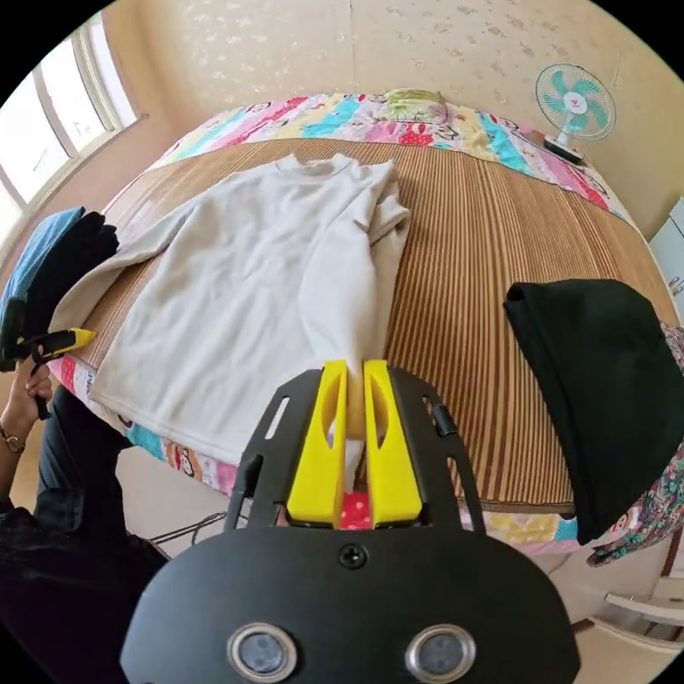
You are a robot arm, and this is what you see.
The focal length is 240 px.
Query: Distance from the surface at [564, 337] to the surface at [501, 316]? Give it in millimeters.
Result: 100 millimeters
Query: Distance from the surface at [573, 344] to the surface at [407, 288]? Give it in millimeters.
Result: 255 millimeters
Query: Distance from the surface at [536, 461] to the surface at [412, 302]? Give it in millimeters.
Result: 279 millimeters
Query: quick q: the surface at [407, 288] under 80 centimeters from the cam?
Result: Yes
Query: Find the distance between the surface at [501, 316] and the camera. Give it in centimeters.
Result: 32.5 centimeters
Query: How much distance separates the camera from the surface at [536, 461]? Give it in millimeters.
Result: 226 millimeters
